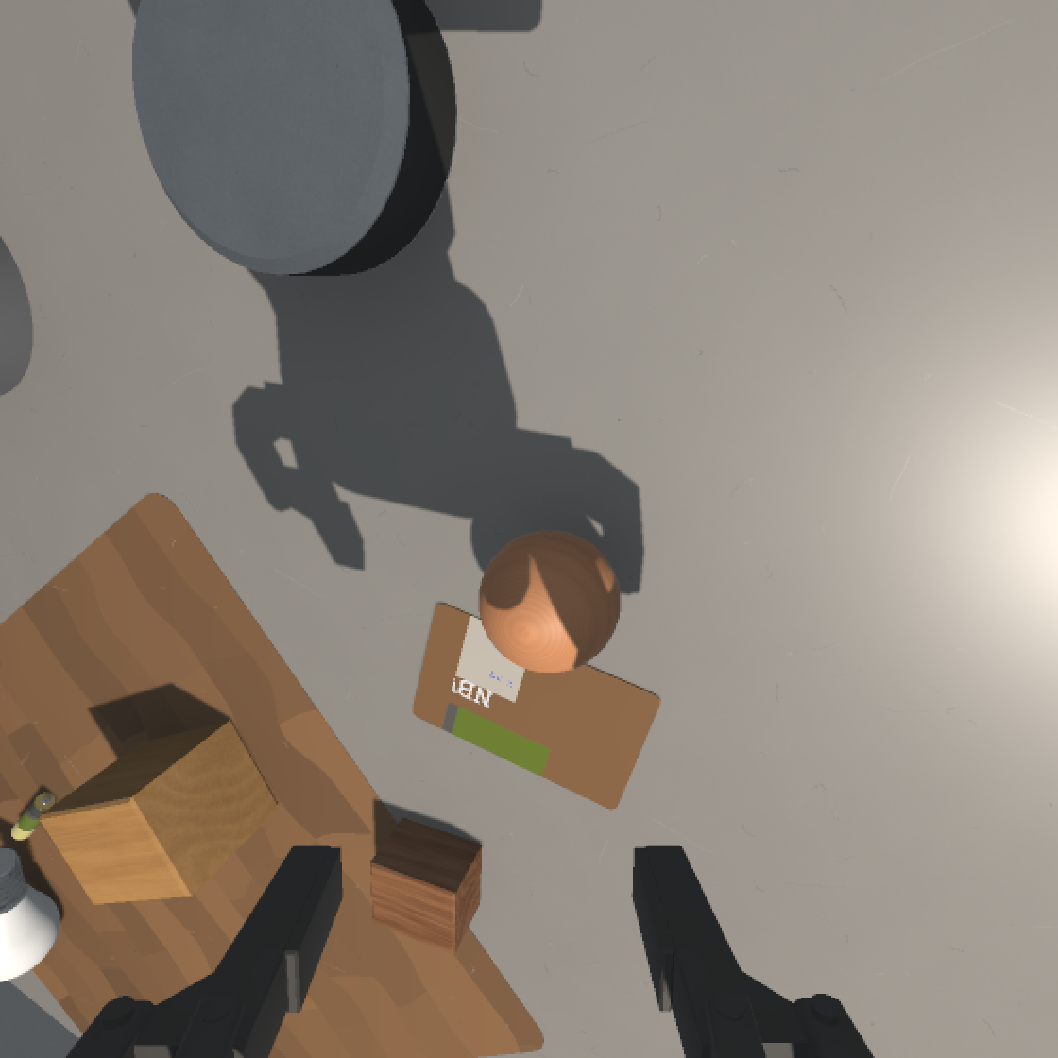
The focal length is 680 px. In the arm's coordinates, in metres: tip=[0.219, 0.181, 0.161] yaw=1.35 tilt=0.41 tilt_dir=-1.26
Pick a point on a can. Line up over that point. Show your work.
Can: pixel (297, 125)
Spot straight below the gripper: (594, 664)
Error right in the picture ~ -0.075 m
Error up in the picture ~ 0.159 m
Picture right, in the arm's axes = (cos(yaw), sin(yaw)) = (cos(1.35), sin(1.35)) = (0.219, 0.976)
Picture up, in the arm's axes = (-sin(yaw), cos(yaw)) = (-0.976, 0.219)
Move = error right * picture right + error up * picture up = -0.075 * (0.219, 0.976) + 0.159 * (-0.976, 0.219) = (-0.172, -0.038) m
Target = tip + move = (0.219, 0.181) + (-0.172, -0.038) = (0.047, 0.143) m
Distance to move = sqrt((-0.172)**2 + (-0.038)**2) = 0.176 m
Lined up to begin with (within 0.02 m)? 0.176 >= 0.02, so no
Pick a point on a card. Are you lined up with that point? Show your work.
Card: pixel (533, 711)
Spot straight below the gripper: (594, 664)
Error right in the picture ~ -0.021 m
Error up in the picture ~ -0.024 m
Picture right, in the arm's axes = (cos(yaw), sin(yaw)) = (cos(1.35), sin(1.35)) = (0.219, 0.976)
Picture up, in the arm's axes = (-sin(yaw), cos(yaw)) = (-0.976, 0.219)
Move = error right * picture right + error up * picture up = -0.021 * (0.219, 0.976) + (-0.024) * (-0.976, 0.219) = (0.019, -0.026) m
Target = tip + move = (0.219, 0.181) + (0.019, -0.026) = (0.238, 0.155) m
Distance to move = sqrt(0.019**2 + (-0.026)**2) = 0.032 m
Lined up (within 0.02 m)? 0.032 >= 0.02, so no
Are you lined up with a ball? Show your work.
Ball: pixel (548, 601)
Spot straight below the gripper: (594, 664)
Error right in the picture ~ -0.004 m
Error up in the picture ~ 0.042 m
Picture right, in the arm's axes = (cos(yaw), sin(yaw)) = (cos(1.35), sin(1.35)) = (0.219, 0.976)
Picture up, in the arm's axes = (-sin(yaw), cos(yaw)) = (-0.976, 0.219)
Move = error right * picture right + error up * picture up = -0.004 * (0.219, 0.976) + 0.042 * (-0.976, 0.219) = (-0.042, 0.005) m
Target = tip + move = (0.219, 0.181) + (-0.042, 0.005) = (0.177, 0.186) m
Distance to move = sqrt((-0.042)**2 + 0.005**2) = 0.042 m
Lined up (within 0.02 m)? 0.042 >= 0.02, so no
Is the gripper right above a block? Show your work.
Block: pixel (426, 885)
Spot straight below the gripper: (594, 664)
Error right in the picture ~ -0.054 m
Error up in the picture ~ -0.094 m
Picture right, in the arm's axes = (cos(yaw), sin(yaw)) = (cos(1.35), sin(1.35)) = (0.219, 0.976)
Picture up, in the arm's axes = (-sin(yaw), cos(yaw)) = (-0.976, 0.219)
Move = error right * picture right + error up * picture up = -0.054 * (0.219, 0.976) + (-0.094) * (-0.976, 0.219) = (0.080, -0.073) m
Target = tip + move = (0.219, 0.181) + (0.080, -0.073) = (0.299, 0.108) m
Distance to move = sqrt(0.080**2 + (-0.073)**2) = 0.108 m
Lined up (within 0.02 m)? 0.108 >= 0.02, so no
